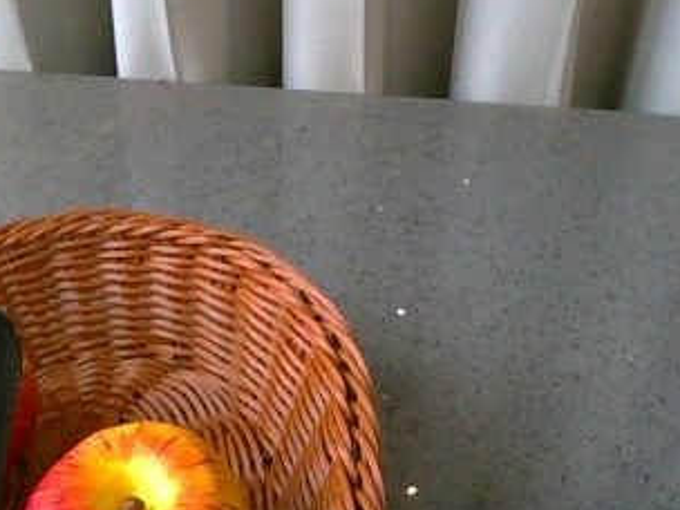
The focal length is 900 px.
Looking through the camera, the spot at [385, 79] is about 67.5 centimetres away.
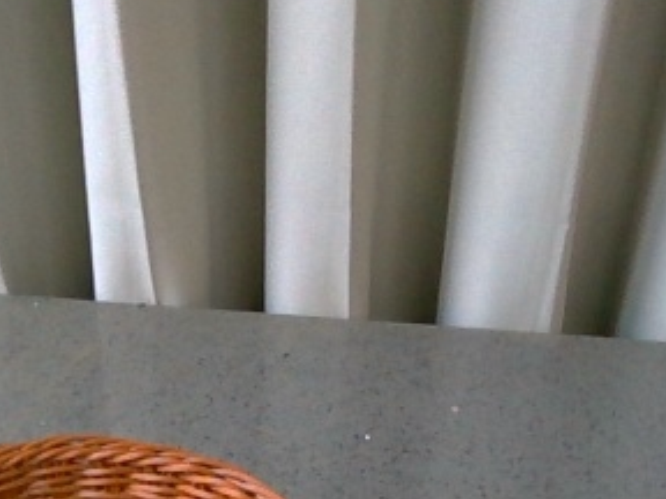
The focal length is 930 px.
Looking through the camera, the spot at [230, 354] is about 63.1 centimetres away.
